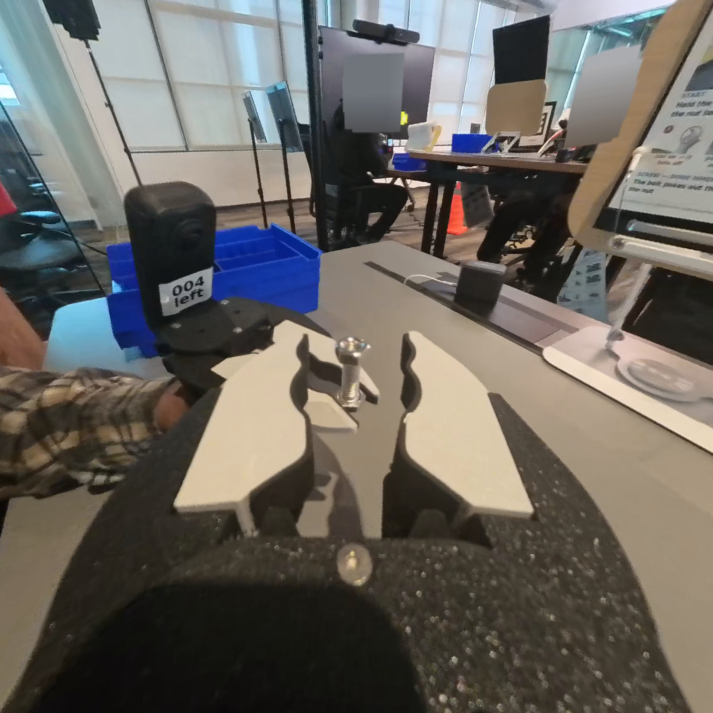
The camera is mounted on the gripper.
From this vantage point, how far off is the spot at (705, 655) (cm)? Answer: 18 centimetres
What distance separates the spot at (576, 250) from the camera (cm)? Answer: 113 centimetres
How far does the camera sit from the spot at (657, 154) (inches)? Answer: 12 inches
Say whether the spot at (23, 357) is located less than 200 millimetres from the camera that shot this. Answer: No
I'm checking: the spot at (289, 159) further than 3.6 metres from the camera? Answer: Yes
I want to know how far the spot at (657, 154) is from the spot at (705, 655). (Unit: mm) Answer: 413 millimetres
